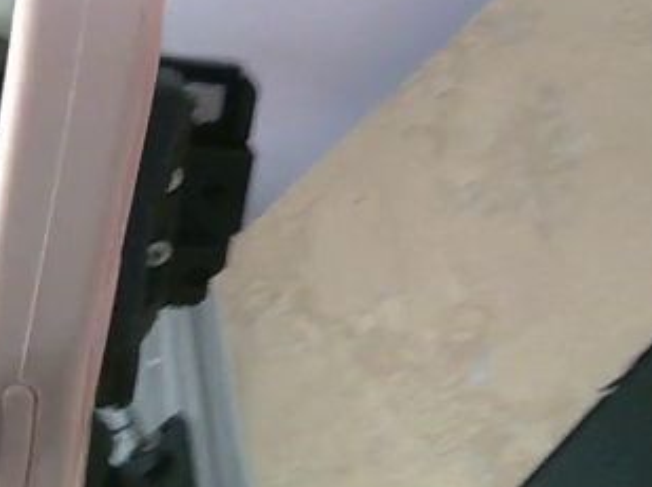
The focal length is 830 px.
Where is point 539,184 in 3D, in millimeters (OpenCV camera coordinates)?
(145, -41, 564)

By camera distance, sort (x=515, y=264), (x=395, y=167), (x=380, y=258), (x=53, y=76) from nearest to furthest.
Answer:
(x=53, y=76) → (x=515, y=264) → (x=380, y=258) → (x=395, y=167)

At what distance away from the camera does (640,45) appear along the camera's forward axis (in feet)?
1.86

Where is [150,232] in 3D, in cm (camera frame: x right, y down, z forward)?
(-3.6, -0.2, 16.9)

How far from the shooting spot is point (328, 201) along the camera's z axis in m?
0.73

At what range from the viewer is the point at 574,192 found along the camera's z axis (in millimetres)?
537

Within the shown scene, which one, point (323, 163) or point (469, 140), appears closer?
point (469, 140)

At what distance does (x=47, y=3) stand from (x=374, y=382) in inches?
19.99

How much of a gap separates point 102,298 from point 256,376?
0.58 m

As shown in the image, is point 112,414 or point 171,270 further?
point 112,414

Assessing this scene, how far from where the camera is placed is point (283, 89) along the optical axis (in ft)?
2.58

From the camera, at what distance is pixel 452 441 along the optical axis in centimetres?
50.0

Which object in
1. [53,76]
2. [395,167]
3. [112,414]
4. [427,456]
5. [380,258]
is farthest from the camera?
[112,414]

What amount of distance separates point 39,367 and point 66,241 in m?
0.01

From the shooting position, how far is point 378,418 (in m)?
0.55

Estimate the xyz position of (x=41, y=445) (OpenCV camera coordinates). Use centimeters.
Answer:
(-3.1, 2.2, 9.3)

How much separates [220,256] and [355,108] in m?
0.59

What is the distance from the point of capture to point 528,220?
1.814 ft

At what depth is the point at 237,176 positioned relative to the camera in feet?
0.77

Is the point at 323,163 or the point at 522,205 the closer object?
the point at 522,205

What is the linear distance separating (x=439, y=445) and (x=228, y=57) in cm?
41.9

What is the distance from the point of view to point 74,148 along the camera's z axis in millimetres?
84

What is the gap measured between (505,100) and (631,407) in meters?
0.29
